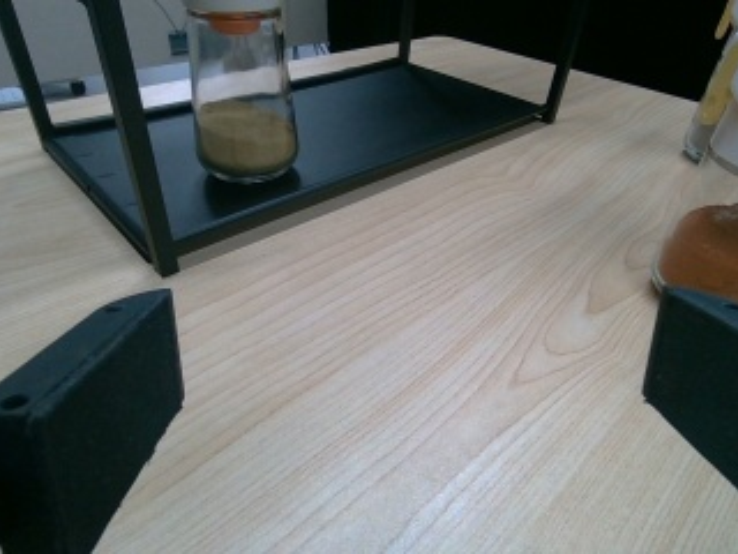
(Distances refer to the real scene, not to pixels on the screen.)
**Question:** I'd like to know the distance between the point at (266, 335) and the point at (153, 95).
**Answer:** 39.5 cm

**Question:** Tell me how far into the scene the point at (266, 335) sits, measured from the camera.
**Answer:** 25.8 cm

**Question:** Where along the depth axis is the point at (70, 144), counting from the camera?
**Answer:** 40.4 cm

**Question:** Find the distance between the point at (155, 520) and the camera.
**Answer:** 17.7 cm

**Question:** Could you tell me how far apart the point at (155, 520) and the point at (531, 229) really are?
**Answer:** 29.2 cm

